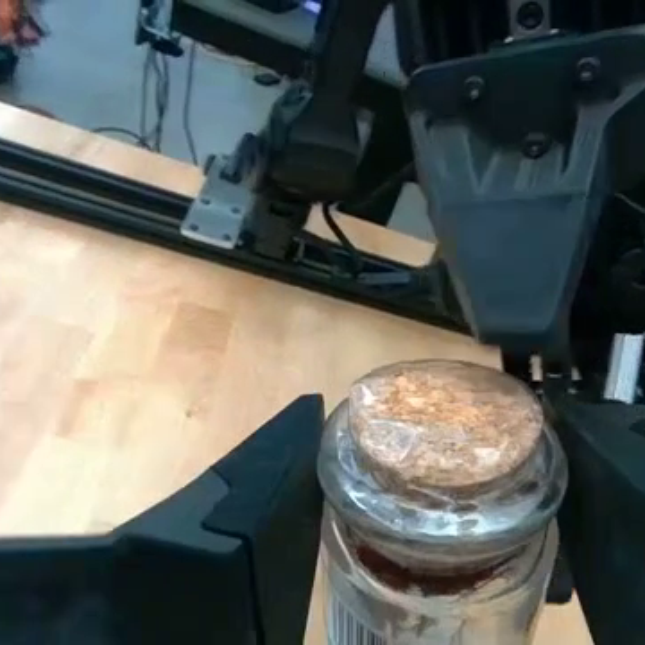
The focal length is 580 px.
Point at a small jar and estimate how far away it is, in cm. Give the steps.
Position in the image: (439, 454)
Edge pixels: (326, 502), (559, 502)
Size in pixels = 559 - 326 = 233 px
Real size ~ 3.4 cm
Depth = focal length * real size / size in pixels = 580 * 3.4 / 233 = 8.5 cm
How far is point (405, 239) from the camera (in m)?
0.723
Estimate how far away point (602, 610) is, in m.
0.080
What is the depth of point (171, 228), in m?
0.541
